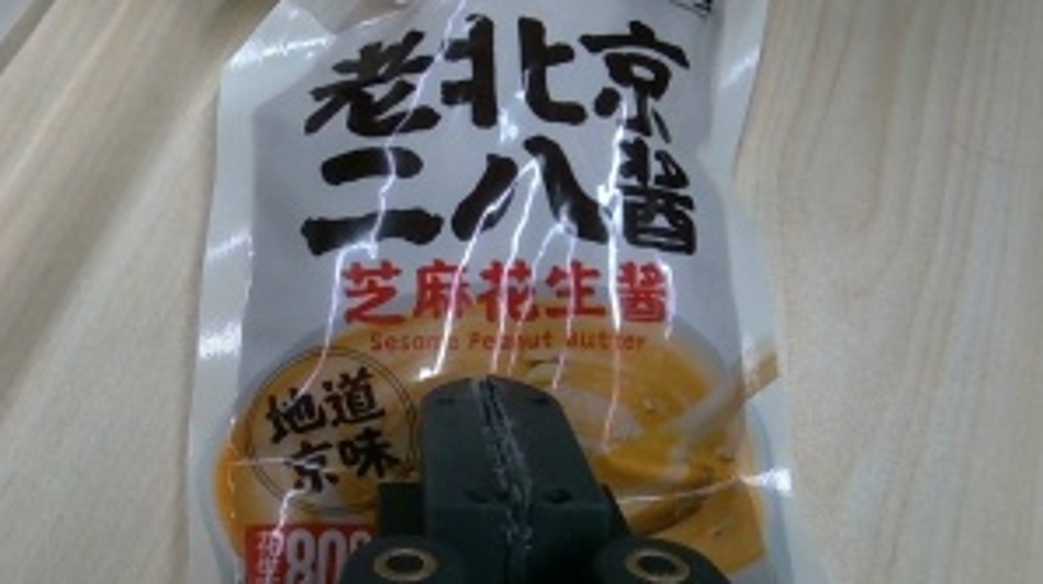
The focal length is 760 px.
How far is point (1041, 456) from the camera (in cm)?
12.6
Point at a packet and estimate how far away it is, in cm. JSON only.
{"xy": [481, 225], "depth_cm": 10.6}
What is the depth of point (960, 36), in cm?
15.6
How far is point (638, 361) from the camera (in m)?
0.101
